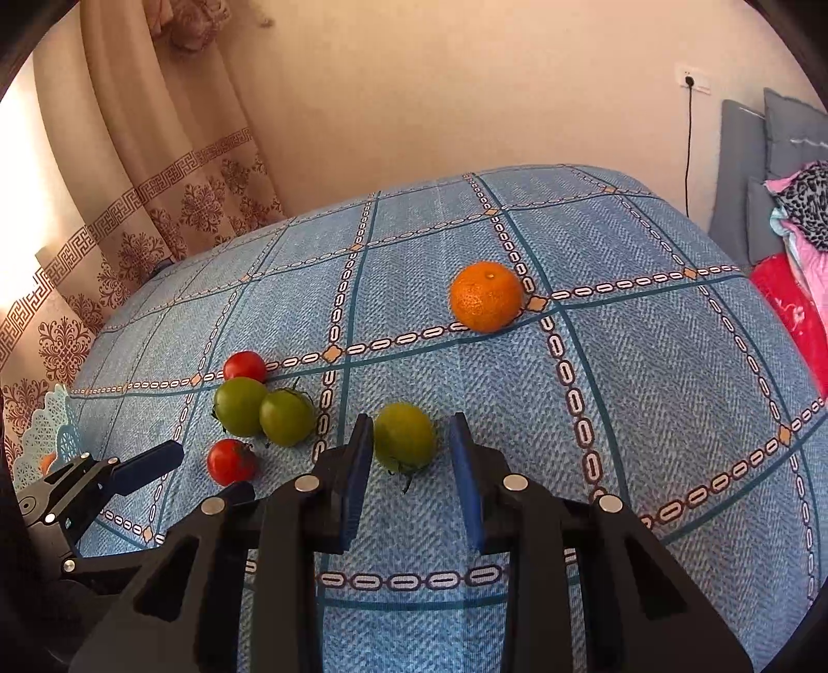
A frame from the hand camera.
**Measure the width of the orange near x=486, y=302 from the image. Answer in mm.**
40

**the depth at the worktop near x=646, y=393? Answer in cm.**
11.8

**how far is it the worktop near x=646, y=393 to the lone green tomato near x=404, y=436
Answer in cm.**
11.3

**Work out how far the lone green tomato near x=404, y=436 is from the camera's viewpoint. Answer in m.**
0.116

